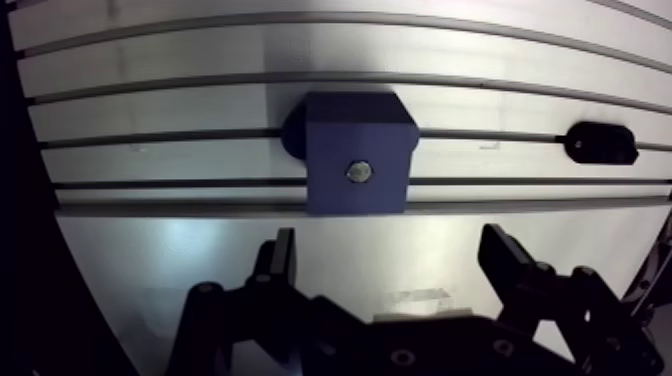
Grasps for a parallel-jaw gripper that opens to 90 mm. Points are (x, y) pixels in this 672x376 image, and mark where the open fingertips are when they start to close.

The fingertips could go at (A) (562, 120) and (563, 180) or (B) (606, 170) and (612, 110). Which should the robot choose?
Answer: B

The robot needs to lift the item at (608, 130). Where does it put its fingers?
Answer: [[591, 168], [611, 117]]

